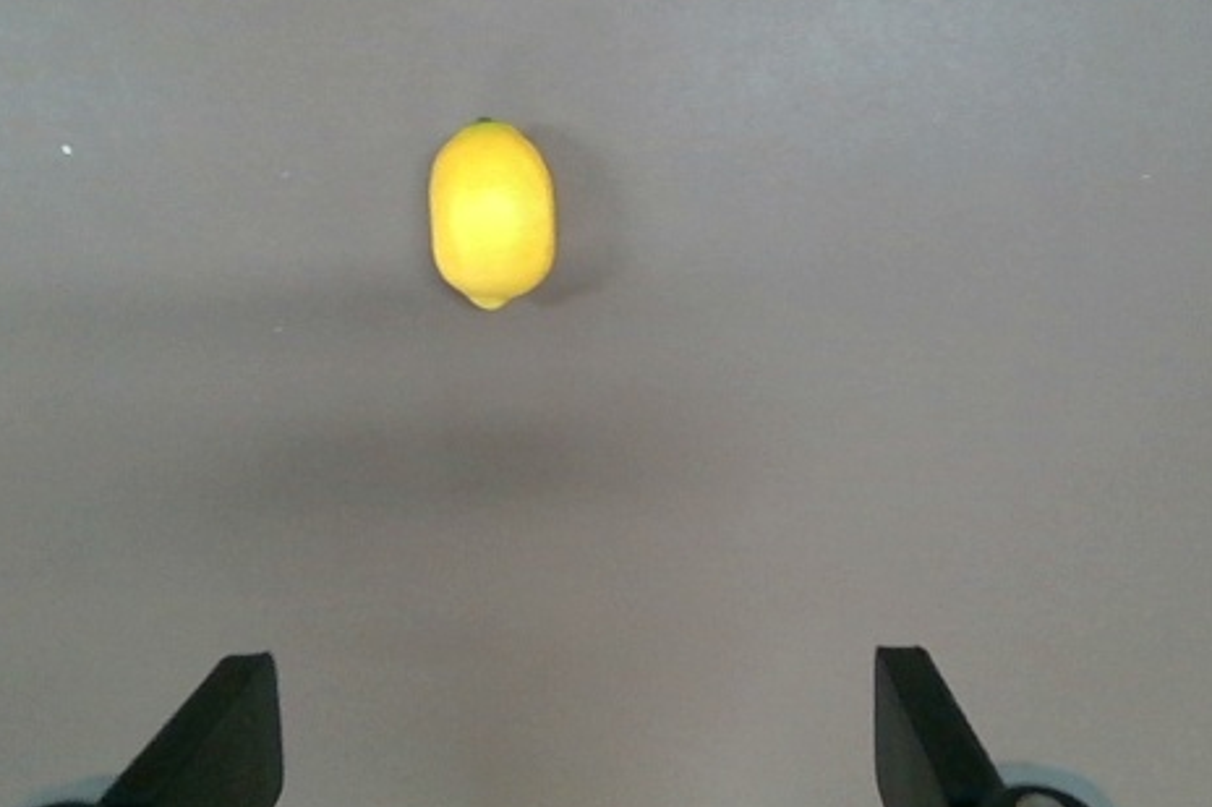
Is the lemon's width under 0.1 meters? yes
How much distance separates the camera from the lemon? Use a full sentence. The lemon is at a depth of 0.467 meters.
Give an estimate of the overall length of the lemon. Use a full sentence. At full length, the lemon measures close to 0.091 meters.
